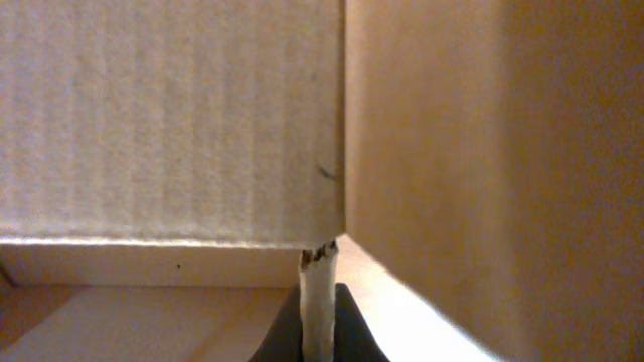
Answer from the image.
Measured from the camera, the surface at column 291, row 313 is 73 millimetres away.
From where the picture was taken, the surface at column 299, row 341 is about 63 millimetres away.
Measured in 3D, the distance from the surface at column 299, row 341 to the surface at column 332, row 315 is 9 millimetres.
